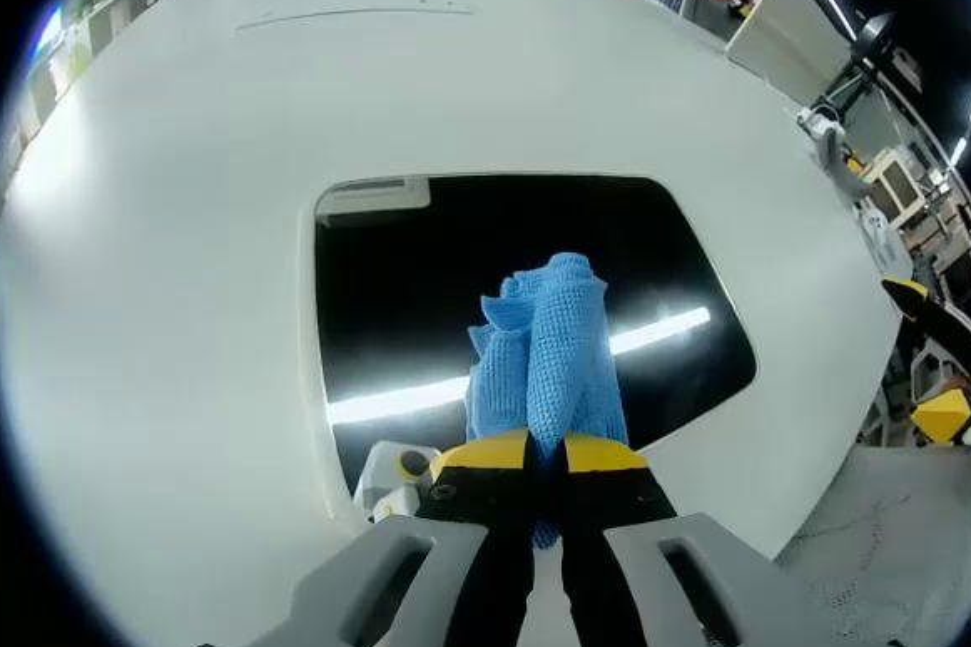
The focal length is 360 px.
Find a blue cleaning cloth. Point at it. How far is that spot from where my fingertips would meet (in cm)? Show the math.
Where the fingertips would meet: pixel (530, 427), depth ≈ 12.4 cm
Blue cleaning cloth: pixel (543, 375), depth ≈ 12.4 cm
Forward = object depth - fingertip depth = 12.4 - 12.4 = 0.0 cm
Right of the fingertips ≈ 0.5 cm
Down from the fingertips ≈ -2.0 cm
Total distance = √(forward² + right² + down²) = √(0.0² + 0.5² + (-2.0)²) = 2.1 cm
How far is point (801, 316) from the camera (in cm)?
25.1
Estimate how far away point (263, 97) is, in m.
0.17
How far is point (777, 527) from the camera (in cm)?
14.8
